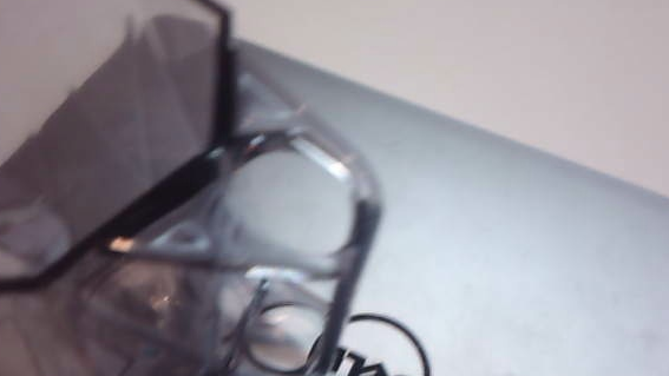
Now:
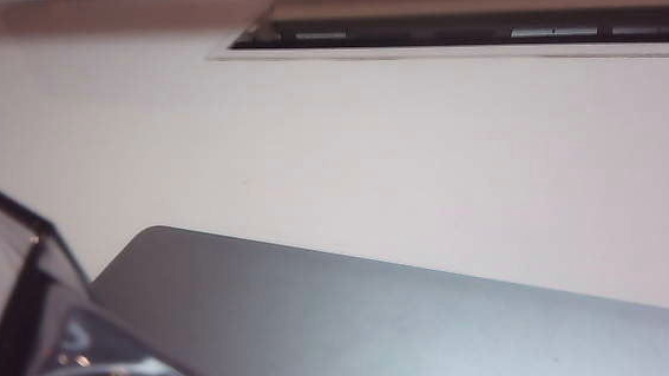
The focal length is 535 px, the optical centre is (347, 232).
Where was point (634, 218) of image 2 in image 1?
[591, 96]
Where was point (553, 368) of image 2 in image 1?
[504, 201]
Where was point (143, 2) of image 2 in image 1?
out of view
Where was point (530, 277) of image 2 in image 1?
[497, 131]
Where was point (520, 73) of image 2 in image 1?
out of view
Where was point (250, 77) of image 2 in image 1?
out of view
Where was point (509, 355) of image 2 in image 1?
[473, 187]
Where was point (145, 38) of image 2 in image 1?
out of view
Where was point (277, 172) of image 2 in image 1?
out of view
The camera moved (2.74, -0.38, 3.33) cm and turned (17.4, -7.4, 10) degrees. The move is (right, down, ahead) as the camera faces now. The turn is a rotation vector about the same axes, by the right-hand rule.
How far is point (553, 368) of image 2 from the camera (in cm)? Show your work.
In image 1: (504, 201)
Lens distortion: small
Without the rotation = (504, 201) rotated by (-17.4, 7.4, -10) degrees = (593, 332)
Shift in x = 593 - 553 = 40 px
Pixels from centre = 593 - 347 = 246 px
Depth = (focal length * move right - pixels from centre * move ahead) / shift = (535 * 2.74 - 246 * 3.33) / 40 = (1465.9 - 819.18) / 40 = 646.72 / 40 = 16.2 cm
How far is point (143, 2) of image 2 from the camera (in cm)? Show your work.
In image 1: out of view, so can't triangulate
Depth ~ 58.4 cm
